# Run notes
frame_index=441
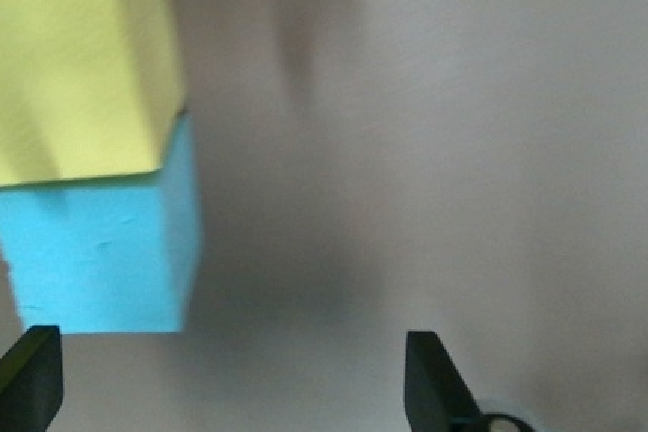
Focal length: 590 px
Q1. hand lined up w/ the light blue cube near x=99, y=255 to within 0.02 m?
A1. No.

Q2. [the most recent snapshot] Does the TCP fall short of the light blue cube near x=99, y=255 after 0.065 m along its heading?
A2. No.

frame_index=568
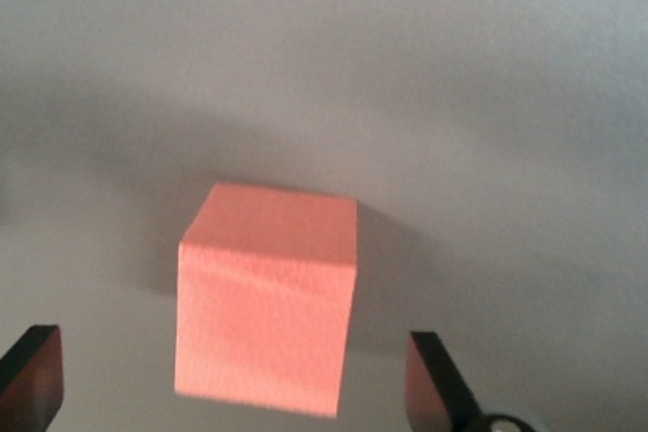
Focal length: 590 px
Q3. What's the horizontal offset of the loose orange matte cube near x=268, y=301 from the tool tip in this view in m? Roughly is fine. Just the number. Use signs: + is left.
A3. -0.01

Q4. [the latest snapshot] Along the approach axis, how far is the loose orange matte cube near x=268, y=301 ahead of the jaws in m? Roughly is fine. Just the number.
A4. 0.03

